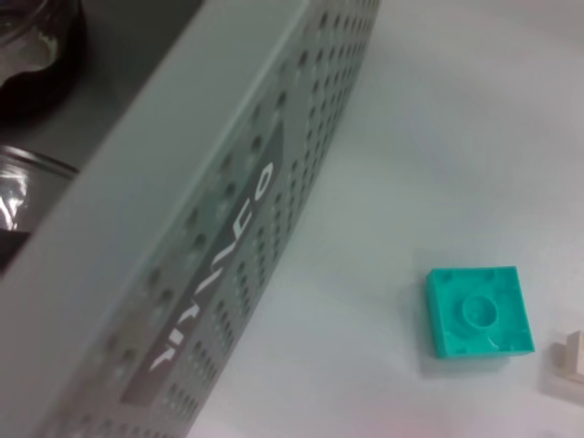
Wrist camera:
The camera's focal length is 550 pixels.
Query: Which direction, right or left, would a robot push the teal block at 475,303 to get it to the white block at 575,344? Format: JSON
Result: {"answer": "right"}
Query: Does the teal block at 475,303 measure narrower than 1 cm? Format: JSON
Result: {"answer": false}
